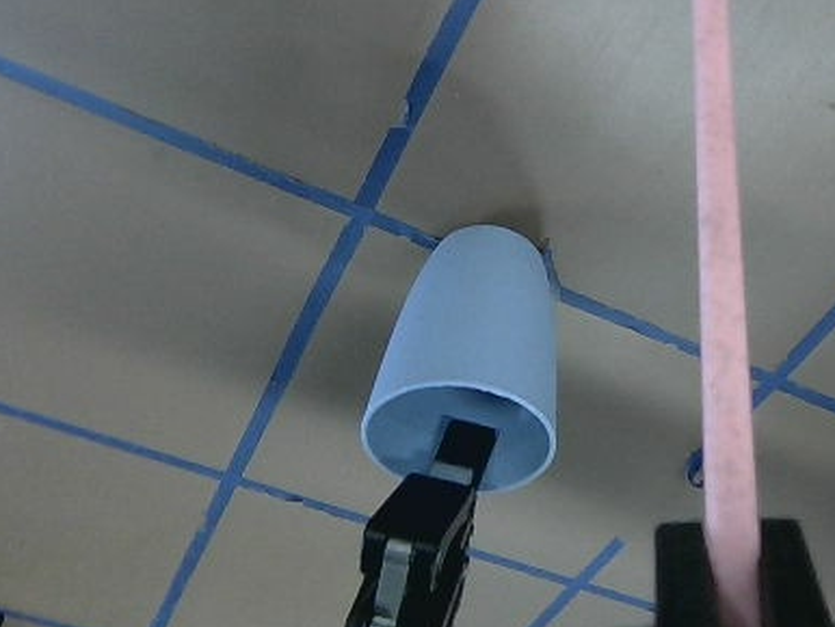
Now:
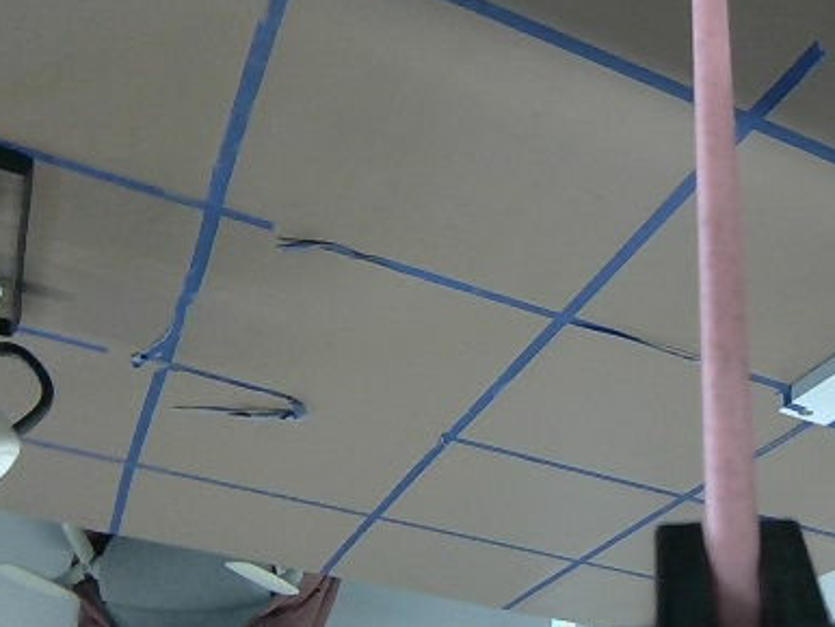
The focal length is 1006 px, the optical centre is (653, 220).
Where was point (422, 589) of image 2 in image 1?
out of view
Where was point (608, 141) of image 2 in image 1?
[469, 598]
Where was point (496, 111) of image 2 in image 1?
hidden
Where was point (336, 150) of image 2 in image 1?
[253, 608]
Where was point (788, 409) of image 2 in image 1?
out of view
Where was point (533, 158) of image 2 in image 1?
hidden
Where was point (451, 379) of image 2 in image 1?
out of view
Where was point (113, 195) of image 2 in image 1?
out of view
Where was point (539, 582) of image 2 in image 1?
out of view
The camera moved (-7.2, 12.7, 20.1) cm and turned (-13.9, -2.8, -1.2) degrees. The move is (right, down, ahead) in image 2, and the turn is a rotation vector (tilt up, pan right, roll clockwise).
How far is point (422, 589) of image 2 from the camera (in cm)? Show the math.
In image 1: out of view, so can't triangulate
Depth ≈ 123.8 cm
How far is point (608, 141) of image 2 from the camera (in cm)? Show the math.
In image 1: (469, 598)
Lens distortion: small
With the camera's turn undone = (469, 598) rotated by (13.9, 2.8, 1.2) degrees = (524, 333)
Parallax in y = 333 - 141 = 192 px
Pixels from centre = 333 - 220 = 113 px
Depth = (focal length × move down - pixels from centre × move ahead) / parallax = (1006 × 12.7 - 113 × 20.1) / 192 = (12776.2 - 2271.3) / 192 = 10504.9 / 192 = 54.7 cm
